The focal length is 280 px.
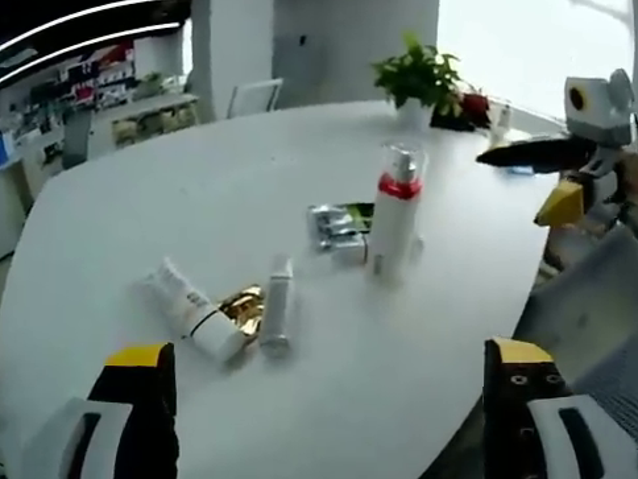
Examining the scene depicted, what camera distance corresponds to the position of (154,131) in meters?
3.277

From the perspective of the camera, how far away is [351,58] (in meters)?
2.390

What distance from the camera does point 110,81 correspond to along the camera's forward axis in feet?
11.103

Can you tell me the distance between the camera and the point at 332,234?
400 mm

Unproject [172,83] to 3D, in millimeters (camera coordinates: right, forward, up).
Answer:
(-2403, 3557, 2486)

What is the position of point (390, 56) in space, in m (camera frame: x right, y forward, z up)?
(0.671, 2.138, 1.699)

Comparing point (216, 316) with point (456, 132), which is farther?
point (456, 132)

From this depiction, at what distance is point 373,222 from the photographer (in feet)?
0.946

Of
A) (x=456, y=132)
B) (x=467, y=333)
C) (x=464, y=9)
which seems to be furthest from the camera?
(x=464, y=9)

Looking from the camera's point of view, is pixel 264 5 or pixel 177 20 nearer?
pixel 264 5

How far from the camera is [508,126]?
49.80 inches

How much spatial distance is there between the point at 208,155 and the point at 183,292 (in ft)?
1.722

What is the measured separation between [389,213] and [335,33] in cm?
295.6

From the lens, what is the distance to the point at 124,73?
348.9 cm

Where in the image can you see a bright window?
[530, 7]

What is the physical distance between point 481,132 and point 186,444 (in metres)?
1.413

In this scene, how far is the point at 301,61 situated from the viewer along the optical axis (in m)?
2.746

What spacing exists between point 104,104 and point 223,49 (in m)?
2.789
